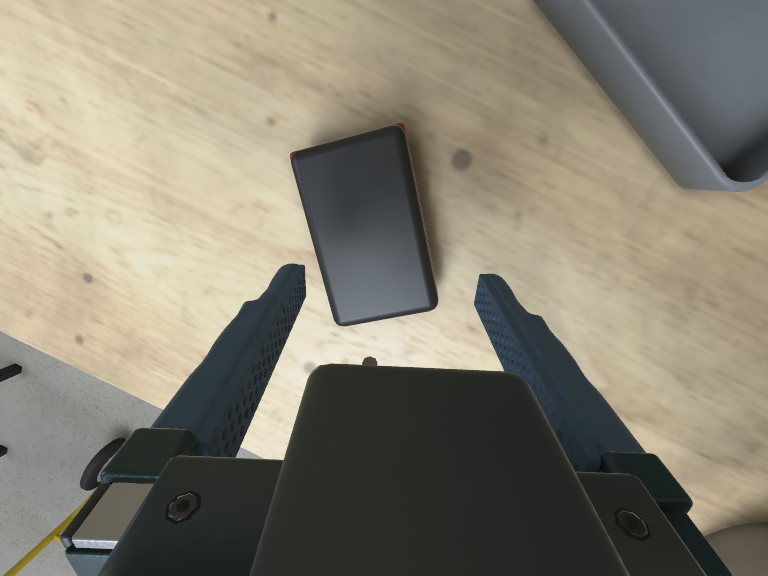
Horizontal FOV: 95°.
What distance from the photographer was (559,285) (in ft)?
0.830

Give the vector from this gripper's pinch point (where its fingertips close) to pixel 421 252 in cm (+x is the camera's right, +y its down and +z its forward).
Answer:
(1.9, -2.0, 4.8)

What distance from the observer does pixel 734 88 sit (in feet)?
0.683

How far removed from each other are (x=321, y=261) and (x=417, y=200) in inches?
2.79

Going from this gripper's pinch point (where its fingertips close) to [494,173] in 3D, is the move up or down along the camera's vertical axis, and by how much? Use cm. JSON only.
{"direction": "up", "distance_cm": 7.6}

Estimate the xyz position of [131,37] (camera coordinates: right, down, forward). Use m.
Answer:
(-0.174, -0.173, 0.244)

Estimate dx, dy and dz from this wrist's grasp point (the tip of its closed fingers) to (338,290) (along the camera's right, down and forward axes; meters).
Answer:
(-0.033, 0.003, 0.060)

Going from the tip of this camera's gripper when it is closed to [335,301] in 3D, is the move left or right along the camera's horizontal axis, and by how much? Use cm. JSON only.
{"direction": "left", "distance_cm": 3.5}

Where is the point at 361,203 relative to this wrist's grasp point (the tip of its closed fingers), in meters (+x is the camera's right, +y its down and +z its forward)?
(-0.017, -0.049, 0.044)

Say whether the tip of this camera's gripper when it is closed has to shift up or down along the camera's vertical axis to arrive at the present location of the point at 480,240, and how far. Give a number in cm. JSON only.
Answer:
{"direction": "up", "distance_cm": 3.2}

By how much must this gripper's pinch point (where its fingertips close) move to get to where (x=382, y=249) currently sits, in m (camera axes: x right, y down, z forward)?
(-0.004, -0.022, 0.050)

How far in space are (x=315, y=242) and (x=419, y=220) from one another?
6.6cm

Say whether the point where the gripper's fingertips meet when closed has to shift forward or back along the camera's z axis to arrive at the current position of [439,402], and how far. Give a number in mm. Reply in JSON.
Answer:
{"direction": "back", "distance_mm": 125}

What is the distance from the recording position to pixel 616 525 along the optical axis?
0.175 ft

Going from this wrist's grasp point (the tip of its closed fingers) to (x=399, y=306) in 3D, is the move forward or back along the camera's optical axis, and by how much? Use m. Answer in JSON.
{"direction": "forward", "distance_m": 0.058}

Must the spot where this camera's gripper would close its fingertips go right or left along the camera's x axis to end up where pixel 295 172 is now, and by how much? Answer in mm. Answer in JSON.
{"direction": "left", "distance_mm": 57}

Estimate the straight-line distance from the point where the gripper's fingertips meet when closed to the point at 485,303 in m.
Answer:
0.044

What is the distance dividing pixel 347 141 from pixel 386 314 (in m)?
0.108

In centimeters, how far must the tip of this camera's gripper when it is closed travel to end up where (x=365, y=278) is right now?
5.8

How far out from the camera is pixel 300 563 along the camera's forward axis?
28 mm
